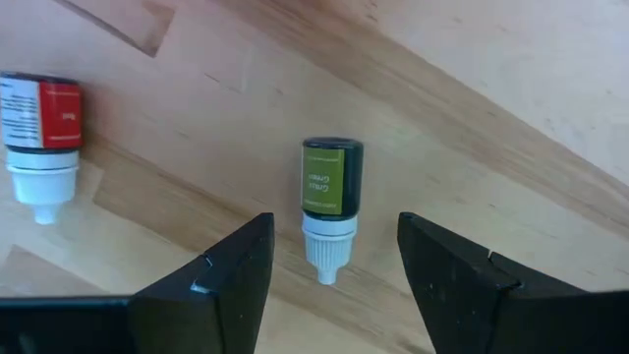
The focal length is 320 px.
Input: If the red-labelled bottle at 42,116 were pushed straight away from the green-labelled bottle at 331,187, which way would it move from the camera's view, right or left?
Output: left
Input: From which side of the photo should a sideways-moving cover start so that the green-labelled bottle at 331,187 stays visible longer than the red-labelled bottle at 42,116, left or right?
Output: left
Input: With a dark bar growing down from the image's top, would the green-labelled bottle at 331,187 stay uncovered longer than the red-labelled bottle at 42,116?
Output: yes
